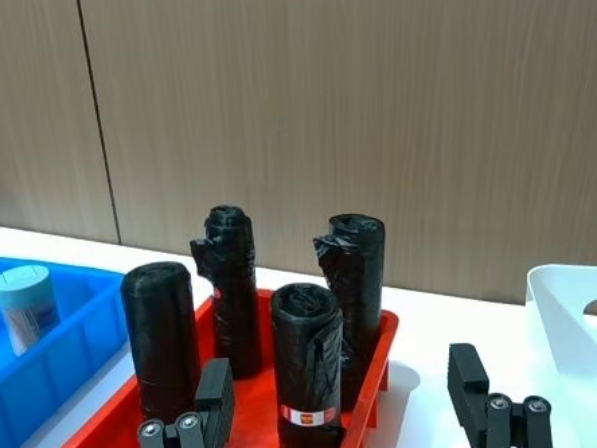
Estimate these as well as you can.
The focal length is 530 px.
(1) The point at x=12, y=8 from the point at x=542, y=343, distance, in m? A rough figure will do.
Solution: around 0.73m
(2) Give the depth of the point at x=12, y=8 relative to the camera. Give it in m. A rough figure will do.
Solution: around 0.69m
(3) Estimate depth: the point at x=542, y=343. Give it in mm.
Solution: around 362mm
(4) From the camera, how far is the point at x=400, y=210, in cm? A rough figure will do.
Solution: around 61cm
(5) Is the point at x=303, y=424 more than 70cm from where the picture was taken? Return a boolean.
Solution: false
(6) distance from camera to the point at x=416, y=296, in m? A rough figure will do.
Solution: around 0.63m
